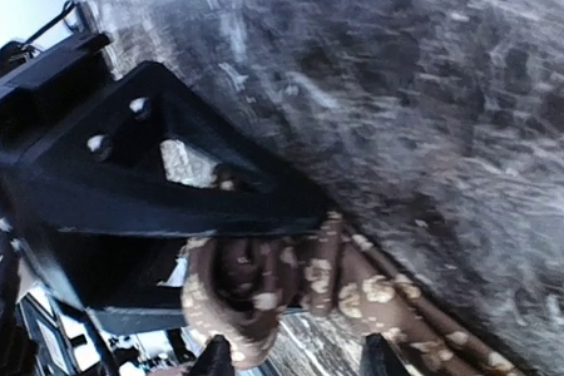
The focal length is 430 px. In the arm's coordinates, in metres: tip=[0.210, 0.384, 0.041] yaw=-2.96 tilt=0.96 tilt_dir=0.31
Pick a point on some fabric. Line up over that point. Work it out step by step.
Fabric: at (241, 285)
Where the gripper would land: (367, 309)
Gap right in the picture ≈ -0.026 m
Gap up in the picture ≈ 0.001 m
Picture right, in the arm's axes = (cos(yaw), sin(yaw)) = (cos(-2.96), sin(-2.96)) = (-0.984, -0.181)
Picture up, in the arm's axes = (-sin(yaw), cos(yaw)) = (0.181, -0.984)
Move = gap right * picture right + gap up * picture up = -0.026 * (-0.984, -0.181) + 0.001 * (0.181, -0.984) = (0.026, 0.004) m
Goal = tip + move = (0.210, 0.384) + (0.026, 0.004) = (0.236, 0.388) m
Length of the move = sqrt(0.026^2 + 0.004^2) = 0.026 m
Lined up already (within 0.02 m)? 0.026 >= 0.02, so no
